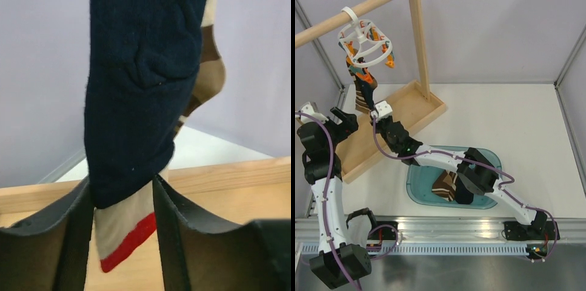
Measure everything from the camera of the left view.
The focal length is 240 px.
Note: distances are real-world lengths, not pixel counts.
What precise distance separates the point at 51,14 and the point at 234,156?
42.6 centimetres

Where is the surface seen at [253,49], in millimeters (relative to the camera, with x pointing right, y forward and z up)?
(184, 420, 164)

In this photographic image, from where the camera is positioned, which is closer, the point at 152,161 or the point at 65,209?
the point at 65,209

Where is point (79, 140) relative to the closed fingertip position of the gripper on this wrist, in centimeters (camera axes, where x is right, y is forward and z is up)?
(-14.5, 41.3, 3.3)

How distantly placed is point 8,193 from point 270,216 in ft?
1.320

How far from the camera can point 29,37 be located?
368 mm

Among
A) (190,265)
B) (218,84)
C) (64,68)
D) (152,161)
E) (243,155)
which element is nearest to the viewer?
(190,265)

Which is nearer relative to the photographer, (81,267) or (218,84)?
(81,267)

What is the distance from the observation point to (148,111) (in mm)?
107

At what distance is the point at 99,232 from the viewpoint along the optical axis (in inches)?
5.32

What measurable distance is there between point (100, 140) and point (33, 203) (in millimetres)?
319

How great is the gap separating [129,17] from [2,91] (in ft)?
1.181

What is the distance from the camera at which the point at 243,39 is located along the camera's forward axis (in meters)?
0.420

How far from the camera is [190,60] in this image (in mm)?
108

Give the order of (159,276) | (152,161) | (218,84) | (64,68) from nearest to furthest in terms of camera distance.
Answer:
(152,161), (218,84), (159,276), (64,68)

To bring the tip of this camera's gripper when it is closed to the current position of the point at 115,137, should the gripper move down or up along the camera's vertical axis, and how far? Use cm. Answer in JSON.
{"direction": "up", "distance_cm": 2.5}

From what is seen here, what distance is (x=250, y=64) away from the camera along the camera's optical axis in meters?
0.435

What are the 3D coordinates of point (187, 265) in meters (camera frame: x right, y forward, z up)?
(0.011, 0.066, -0.033)

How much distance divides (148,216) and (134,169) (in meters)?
0.048

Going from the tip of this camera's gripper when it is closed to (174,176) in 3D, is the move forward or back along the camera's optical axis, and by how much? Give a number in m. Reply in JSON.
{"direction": "forward", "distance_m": 0.229}

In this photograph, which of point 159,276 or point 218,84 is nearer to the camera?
point 218,84

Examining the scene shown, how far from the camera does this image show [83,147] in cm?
57.8

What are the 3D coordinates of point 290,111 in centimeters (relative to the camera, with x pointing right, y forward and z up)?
(25.7, 44.0, 6.0)

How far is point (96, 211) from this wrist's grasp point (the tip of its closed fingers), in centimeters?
2.7

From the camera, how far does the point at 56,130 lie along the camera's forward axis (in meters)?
0.488

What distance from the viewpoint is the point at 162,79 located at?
0.338ft

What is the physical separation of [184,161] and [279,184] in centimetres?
16.5
